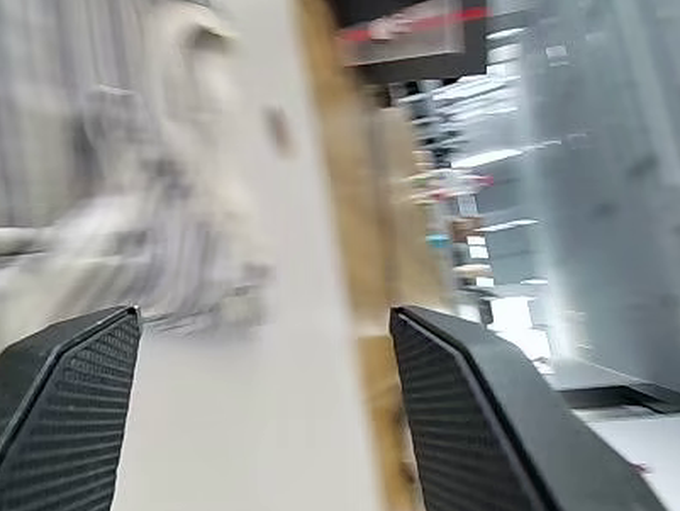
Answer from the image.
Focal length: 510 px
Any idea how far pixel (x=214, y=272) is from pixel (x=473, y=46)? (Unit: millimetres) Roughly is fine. 748mm
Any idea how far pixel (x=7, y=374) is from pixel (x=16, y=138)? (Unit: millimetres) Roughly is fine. 153mm
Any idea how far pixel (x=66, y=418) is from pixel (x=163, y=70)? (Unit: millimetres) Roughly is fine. 240mm
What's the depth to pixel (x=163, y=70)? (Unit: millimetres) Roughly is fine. 268mm
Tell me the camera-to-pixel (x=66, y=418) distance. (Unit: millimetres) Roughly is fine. 67mm
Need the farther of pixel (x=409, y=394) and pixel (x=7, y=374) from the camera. pixel (x=409, y=394)
